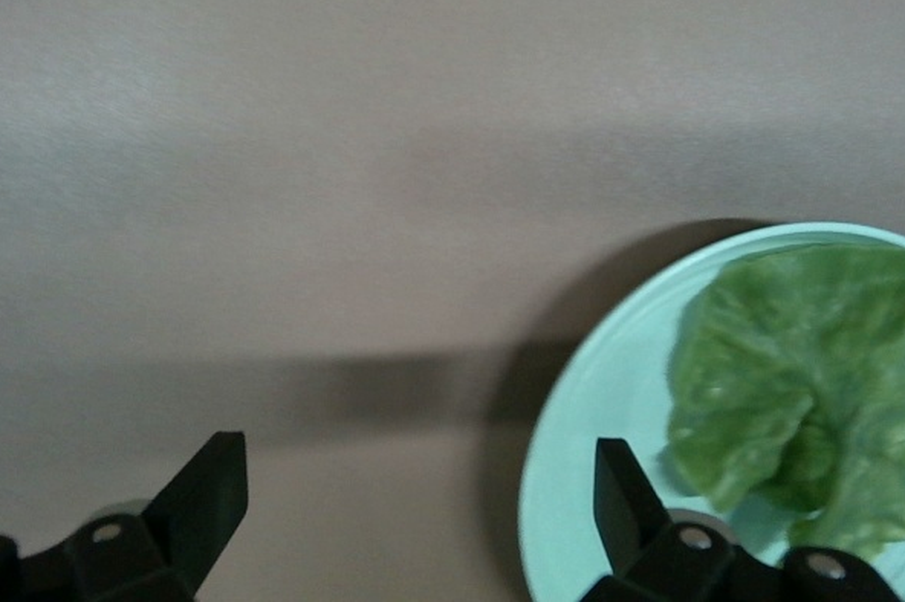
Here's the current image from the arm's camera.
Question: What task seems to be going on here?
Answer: Handling lettuce on a plate

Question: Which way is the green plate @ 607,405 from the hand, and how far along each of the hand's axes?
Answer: 6 cm to the right, 0 cm up, 5 cm forward

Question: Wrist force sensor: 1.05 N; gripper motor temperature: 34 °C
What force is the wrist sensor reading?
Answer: The wrist force sensor reads 1.05 N.

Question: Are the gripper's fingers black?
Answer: Yes, the gripper's fingers are black.

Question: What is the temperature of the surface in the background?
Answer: I can't tell the surface's temperature from a photo.

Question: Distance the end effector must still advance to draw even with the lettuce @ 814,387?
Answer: 4 cm

